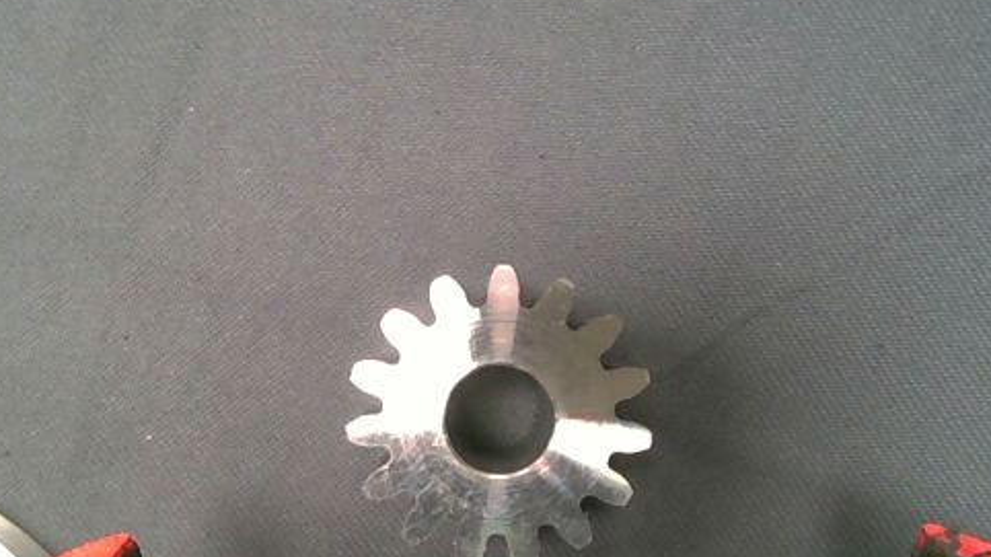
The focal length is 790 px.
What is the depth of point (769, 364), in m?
0.129
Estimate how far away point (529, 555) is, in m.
0.112
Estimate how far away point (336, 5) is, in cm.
12.6
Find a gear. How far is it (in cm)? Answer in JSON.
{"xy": [471, 502], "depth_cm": 11.2}
